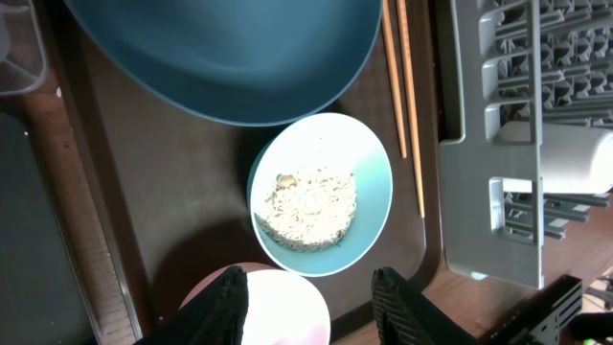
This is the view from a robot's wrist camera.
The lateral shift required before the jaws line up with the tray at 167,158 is 0.10 m to the left.
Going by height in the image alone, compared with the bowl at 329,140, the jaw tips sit lower.
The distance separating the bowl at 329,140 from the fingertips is 0.17 m.
